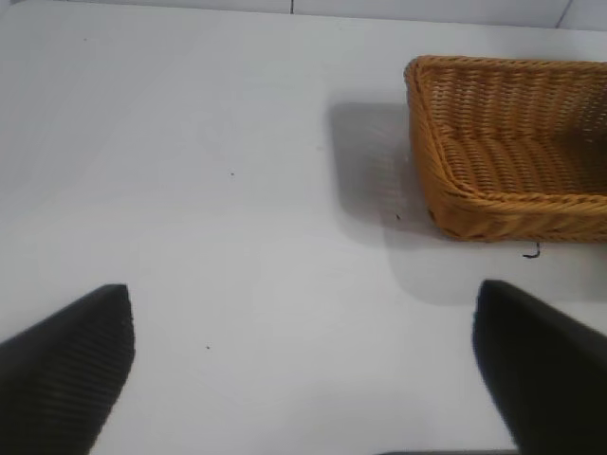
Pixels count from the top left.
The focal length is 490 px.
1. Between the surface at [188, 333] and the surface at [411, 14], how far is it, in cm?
54.8 centimetres
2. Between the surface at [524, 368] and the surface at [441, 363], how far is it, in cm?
28.2 centimetres
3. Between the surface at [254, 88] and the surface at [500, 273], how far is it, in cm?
32.6 centimetres
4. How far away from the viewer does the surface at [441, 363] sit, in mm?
366 millimetres
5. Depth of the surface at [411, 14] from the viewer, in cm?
69.4 centimetres
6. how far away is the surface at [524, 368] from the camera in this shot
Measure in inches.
4.0 inches
